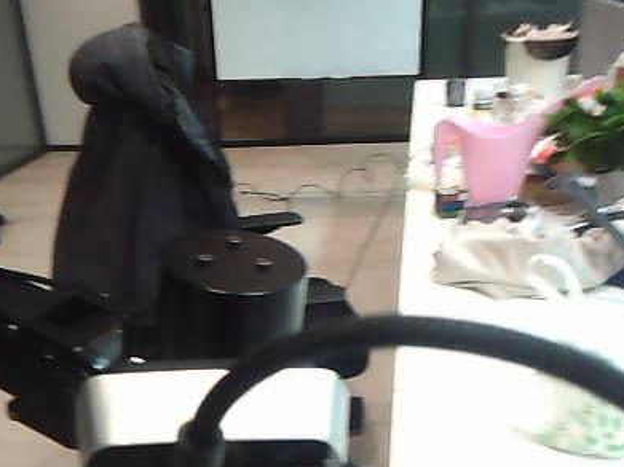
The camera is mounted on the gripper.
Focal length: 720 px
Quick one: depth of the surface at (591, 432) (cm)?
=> I'd estimate 82.6 centimetres.
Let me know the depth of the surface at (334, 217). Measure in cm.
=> 407.7 centimetres.
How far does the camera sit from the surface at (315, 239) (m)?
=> Estimated at 3.757 metres.
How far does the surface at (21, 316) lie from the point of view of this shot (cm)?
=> About 34.4 centimetres from the camera.
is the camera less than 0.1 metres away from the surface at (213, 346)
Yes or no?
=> no
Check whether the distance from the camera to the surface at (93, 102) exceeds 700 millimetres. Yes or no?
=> yes
